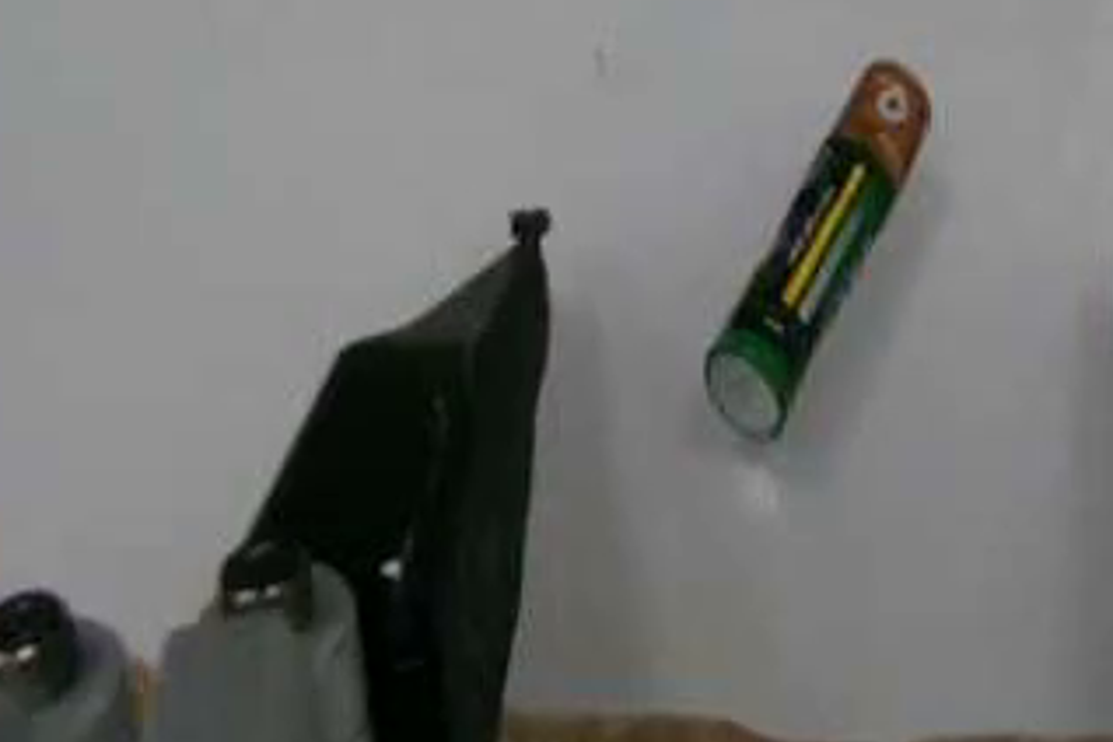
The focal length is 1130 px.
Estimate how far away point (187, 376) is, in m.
0.120
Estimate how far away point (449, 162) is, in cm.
13.8
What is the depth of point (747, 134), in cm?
13.8
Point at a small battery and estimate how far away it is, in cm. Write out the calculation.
Position in the image: (813, 292)
Edges: (728, 424), (905, 66)
Size in the image = sqrt((905 - 728)^2 + (424 - 66)^2) = 399 px
Real size ≈ 4.1 cm
Distance from the camera = focal length * real size / size in the image = 1130 * 4.1 / 399 = 11.6 cm
